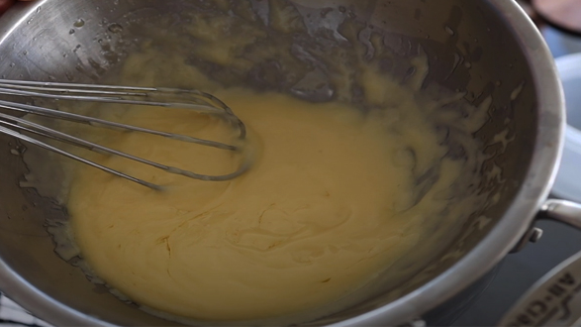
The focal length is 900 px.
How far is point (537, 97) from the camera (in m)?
0.35
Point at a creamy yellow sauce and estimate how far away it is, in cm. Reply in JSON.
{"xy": [255, 215], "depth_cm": 41.6}
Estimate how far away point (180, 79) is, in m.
0.47
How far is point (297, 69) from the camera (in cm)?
46.3
